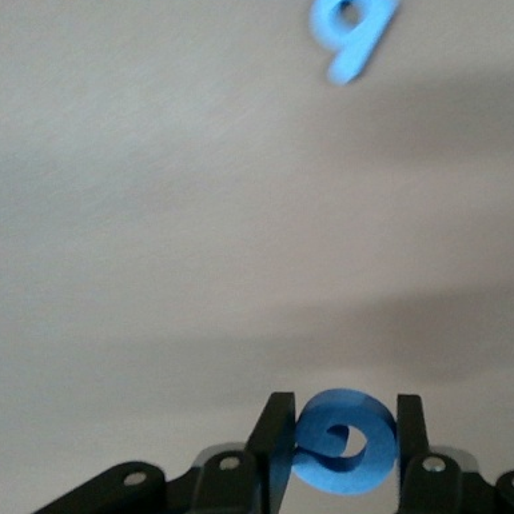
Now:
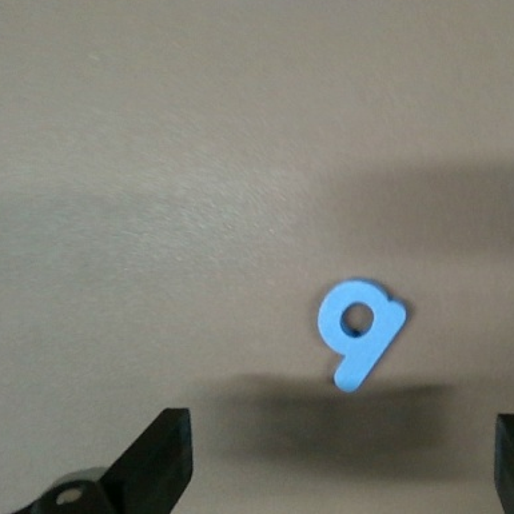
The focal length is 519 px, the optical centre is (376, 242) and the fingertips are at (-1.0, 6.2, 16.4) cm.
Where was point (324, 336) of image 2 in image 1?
[318, 38]
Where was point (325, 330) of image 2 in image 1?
[318, 30]
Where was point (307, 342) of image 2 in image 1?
[304, 45]
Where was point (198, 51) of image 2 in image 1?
out of view
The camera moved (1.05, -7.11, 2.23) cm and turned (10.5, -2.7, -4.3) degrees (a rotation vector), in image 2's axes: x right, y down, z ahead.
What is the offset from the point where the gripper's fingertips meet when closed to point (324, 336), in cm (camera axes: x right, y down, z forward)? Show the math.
In image 1: (318, 38)
Lens distortion: small
With the camera's turn undone = (318, 38) rotated by (-10.5, 2.7, 4.3) degrees = (356, 139)
Disparity in y = 139 - 336 = -197 px
Pixels from centre = 139 - 242 = -103 px
Depth = (focal length * move down - pixels from centre * move ahead) / disparity = (519 * (-7.11) - (-103) * 2.23) / (-197) = (-3690.09 - (-229.69)) / (-197) = -3460.4 / (-197) = 17.6 cm
Right of the camera = (x - centre x) * depth / focal length = (324 - 376) * 17.6 / 519 = -1.8 cm
Down from the camera = (y - centre y) * depth / focal length = (336 - 242) * 17.6 / 519 = 3.2 cm
From the fingertips = (right, down, depth) - fingertips = (-1.8, 3.2, 17.6) - (-1.0, 6.2, 16.4) = (-0.8, -3.0, 1.2) cm
Would the fingertips close on that exact spot? no
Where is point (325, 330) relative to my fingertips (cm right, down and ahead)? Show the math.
In image 1: (318, 30)
Lens distortion: small
With the camera's turn undone = (318, 30) rotated by (-10.5, 2.7, 4.3) degrees = (357, 132)
Disparity in y = 132 - 330 = -198 px
Pixels from centre = 132 - 242 = -110 px
Depth = (focal length * move down - pixels from centre * move ahead) / disparity = (519 * (-7.11) - (-110) * 2.23) / (-198) = (-3690.09 - (-245.3)) / (-198) = -3444.79 / (-198) = 17.4 cm
Right of the camera = (x - centre x) * depth / focal length = (325 - 376) * 17.4 / 519 = -1.7 cm
Down from the camera = (y - centre y) * depth / focal length = (330 - 242) * 17.4 / 519 = 3.0 cm
From the fingertips = (right, down, depth) - fingertips = (-1.7, 3.0, 17.4) - (-1.0, 6.2, 16.4) = (-0.7, -3.2, 1.0) cm
Would the fingertips close on that exact spot? no
